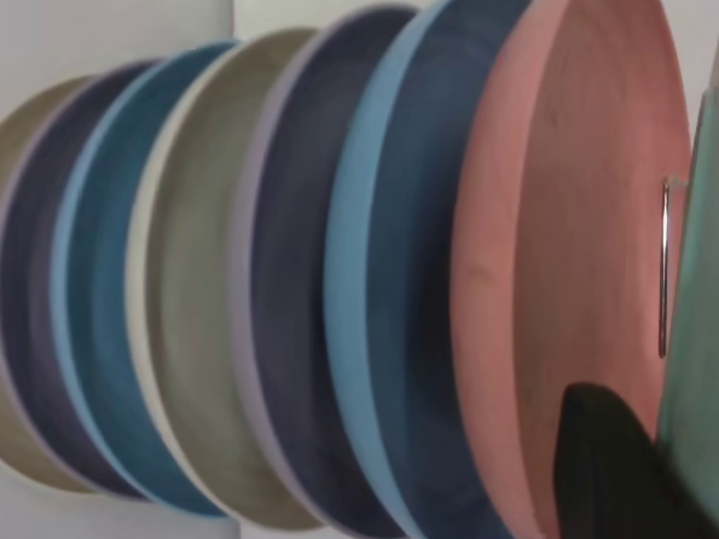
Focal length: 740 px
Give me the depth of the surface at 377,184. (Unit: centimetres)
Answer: 18.9 cm
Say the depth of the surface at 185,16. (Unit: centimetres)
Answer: 44.1 cm
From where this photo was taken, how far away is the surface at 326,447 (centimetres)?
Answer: 21.9 cm
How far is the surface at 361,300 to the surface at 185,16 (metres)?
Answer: 0.324 m
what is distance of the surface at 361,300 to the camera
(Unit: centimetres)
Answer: 17.7 cm
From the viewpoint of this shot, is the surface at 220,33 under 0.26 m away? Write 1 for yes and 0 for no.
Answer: 0
